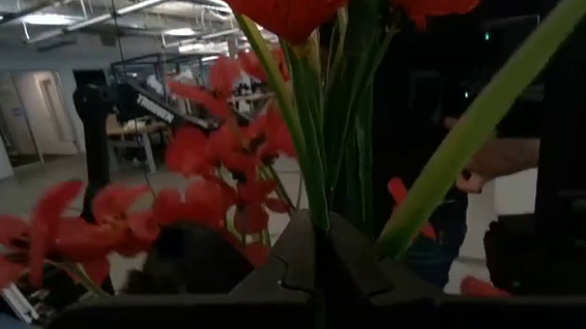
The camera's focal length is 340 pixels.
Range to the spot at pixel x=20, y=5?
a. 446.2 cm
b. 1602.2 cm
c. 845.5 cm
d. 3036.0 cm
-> a
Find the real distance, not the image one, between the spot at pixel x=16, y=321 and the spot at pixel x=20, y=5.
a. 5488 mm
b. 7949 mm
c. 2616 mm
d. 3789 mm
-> a
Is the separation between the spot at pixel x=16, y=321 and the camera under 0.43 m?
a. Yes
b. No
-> b
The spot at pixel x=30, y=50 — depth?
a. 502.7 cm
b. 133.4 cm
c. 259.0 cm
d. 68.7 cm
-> a
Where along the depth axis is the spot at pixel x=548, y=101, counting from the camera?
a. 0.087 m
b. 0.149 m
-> b
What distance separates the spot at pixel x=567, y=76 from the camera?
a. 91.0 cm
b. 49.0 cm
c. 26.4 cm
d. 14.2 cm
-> d
